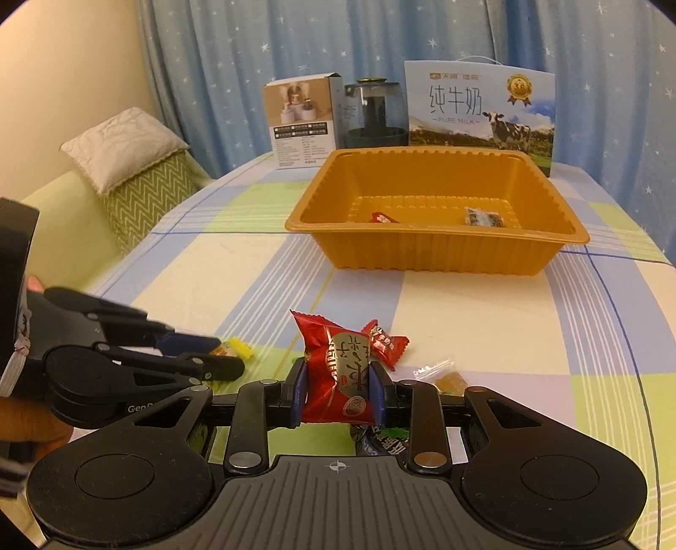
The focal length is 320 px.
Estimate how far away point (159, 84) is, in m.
1.100
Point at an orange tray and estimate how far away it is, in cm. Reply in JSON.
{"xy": [423, 188], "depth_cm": 40.2}
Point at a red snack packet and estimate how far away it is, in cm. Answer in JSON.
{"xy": [336, 352], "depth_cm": 13.1}
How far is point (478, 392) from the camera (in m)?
0.084
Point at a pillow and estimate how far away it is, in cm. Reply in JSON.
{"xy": [116, 149], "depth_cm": 88.7}
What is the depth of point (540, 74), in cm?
35.7
